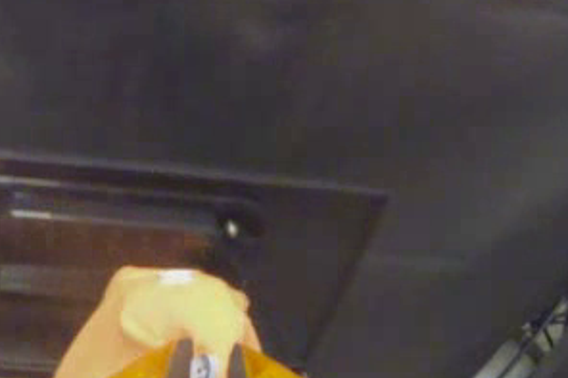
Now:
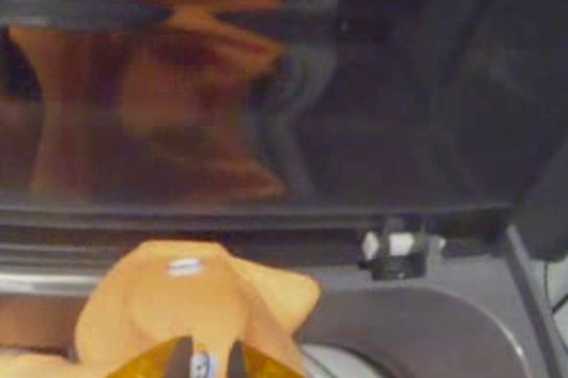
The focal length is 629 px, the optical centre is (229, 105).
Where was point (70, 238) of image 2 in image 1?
[32, 376]
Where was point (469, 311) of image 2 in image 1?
out of view
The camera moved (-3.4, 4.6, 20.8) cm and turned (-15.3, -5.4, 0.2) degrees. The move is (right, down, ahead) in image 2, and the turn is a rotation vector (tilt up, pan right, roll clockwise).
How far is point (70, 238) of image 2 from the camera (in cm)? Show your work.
Match in image 1: (32, 376)
Lens distortion: too large to triangulate
Depth ≈ 27.0 cm
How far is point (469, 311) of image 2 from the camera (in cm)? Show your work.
Match in image 1: out of view, so can't triangulate
Depth ≈ 28.8 cm
